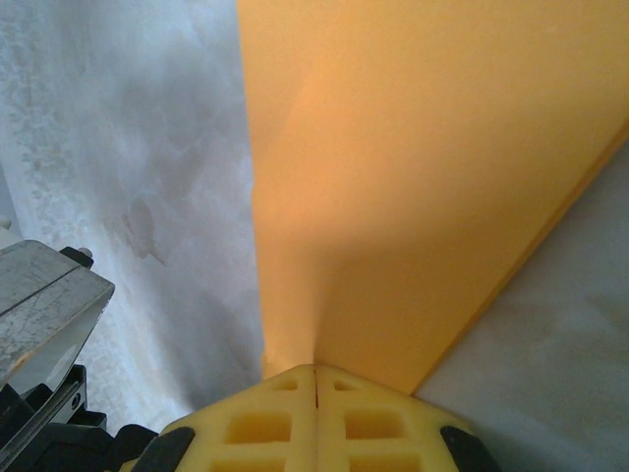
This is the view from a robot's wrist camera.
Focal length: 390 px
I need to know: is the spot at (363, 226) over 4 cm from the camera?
Yes

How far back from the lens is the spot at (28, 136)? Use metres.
About 0.311 m

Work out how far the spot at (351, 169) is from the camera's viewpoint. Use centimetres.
About 7.1 cm

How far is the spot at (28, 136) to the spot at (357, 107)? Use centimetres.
About 34.8 cm

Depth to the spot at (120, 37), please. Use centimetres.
About 13.2 cm

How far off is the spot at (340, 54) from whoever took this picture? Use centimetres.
About 6.6 cm

